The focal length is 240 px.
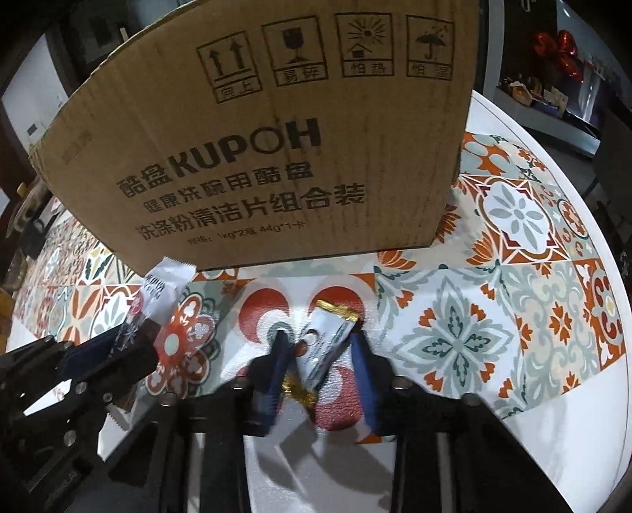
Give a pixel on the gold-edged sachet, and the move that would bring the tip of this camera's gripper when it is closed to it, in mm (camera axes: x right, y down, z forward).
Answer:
[322,347], offset (0, 4, -3)

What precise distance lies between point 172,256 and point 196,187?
7.2cm

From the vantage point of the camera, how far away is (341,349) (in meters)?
0.127

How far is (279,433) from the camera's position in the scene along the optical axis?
0.108 meters

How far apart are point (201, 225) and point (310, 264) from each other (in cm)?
7.3

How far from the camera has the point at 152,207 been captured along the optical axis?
0.340ft

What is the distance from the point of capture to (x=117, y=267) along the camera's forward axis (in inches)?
7.68

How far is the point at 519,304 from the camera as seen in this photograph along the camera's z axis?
11.9cm

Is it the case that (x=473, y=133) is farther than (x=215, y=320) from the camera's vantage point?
Yes

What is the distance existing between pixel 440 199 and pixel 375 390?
9.5cm

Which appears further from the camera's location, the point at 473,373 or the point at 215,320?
the point at 215,320

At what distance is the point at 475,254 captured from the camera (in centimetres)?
14.2

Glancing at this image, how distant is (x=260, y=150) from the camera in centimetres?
8.4

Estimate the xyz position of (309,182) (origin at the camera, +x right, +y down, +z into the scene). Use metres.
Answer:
(-0.005, -0.039, 0.101)

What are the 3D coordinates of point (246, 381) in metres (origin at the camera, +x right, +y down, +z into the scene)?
(-0.026, 0.039, 0.078)

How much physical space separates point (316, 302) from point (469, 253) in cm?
10.8

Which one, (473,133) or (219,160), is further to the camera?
(473,133)

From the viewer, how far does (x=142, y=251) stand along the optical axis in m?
0.138
